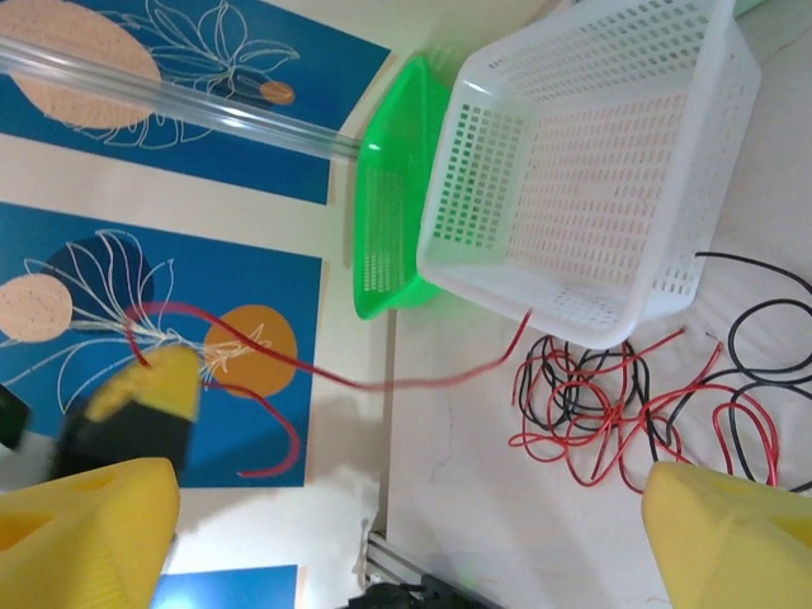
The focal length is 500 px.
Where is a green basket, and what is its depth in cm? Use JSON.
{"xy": [399, 146], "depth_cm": 91.3}
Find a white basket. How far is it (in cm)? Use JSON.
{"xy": [596, 123], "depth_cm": 50.6}
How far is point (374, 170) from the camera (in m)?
0.915
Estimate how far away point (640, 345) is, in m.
0.432
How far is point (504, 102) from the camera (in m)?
0.592
